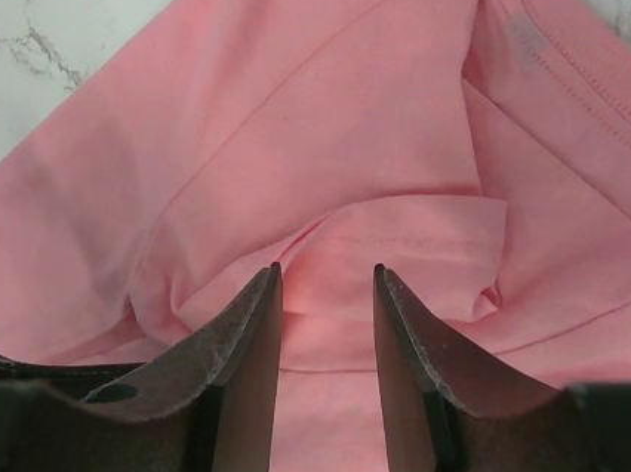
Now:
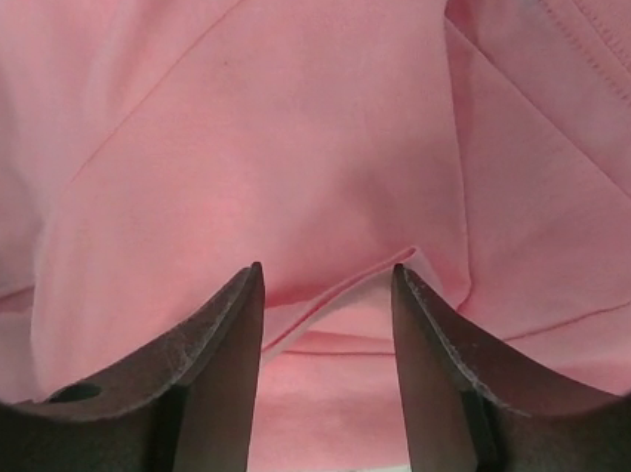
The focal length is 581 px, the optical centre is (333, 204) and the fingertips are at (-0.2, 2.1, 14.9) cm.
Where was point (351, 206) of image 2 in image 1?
[391, 232]
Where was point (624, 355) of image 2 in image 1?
out of view
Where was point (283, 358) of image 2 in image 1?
[341, 376]
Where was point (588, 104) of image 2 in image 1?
[586, 140]
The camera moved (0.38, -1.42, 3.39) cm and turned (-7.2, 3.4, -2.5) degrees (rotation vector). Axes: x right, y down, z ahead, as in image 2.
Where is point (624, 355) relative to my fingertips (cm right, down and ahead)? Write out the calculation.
In image 1: out of view, so can't triangulate
Depth ≈ 15.7 cm
Right of the camera = (x − centre x) × depth / focal length = (624 − 333) × 15.7 / 581 = 7.9 cm
Down from the camera = (y − centre y) × depth / focal length = (355 − 204) × 15.7 / 581 = 4.1 cm
From the fingertips = (right, down, depth) − fingertips = (7.9, 4.1, 15.7) − (-0.2, 2.1, 14.9) = (8.1, 2.0, 0.8) cm
Between the fingers? no
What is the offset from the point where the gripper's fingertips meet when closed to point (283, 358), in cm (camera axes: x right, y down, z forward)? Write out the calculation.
In image 1: (341, 376)
Lens distortion: small
With the camera's turn undone = (341, 376) rotated by (7.2, -3.4, 2.5) degrees = (301, 299)
Disparity in y = 299 − 358 = -59 px
Pixels from centre = 299 − 204 = 95 px
Depth = (focal length × move down − pixels from centre × move ahead) / disparity = (581 × (-1.42) − 95 × 3.39) / (-59) = (-825.02 − 322.05) / (-59) = -1147.07 / (-59) = 19.4 cm
Right of the camera = (x − centre x) × depth / focal length = (283 − 333) × 19.4 / 581 = -1.7 cm
Down from the camera = (y − centre y) × depth / focal length = (358 − 204) × 19.4 / 581 = 5.1 cm
From the fingertips = (right, down, depth) − fingertips = (-1.7, 5.1, 19.4) − (-0.2, 2.1, 14.9) = (-1.5, 3.0, 4.5) cm
Between the fingers? no
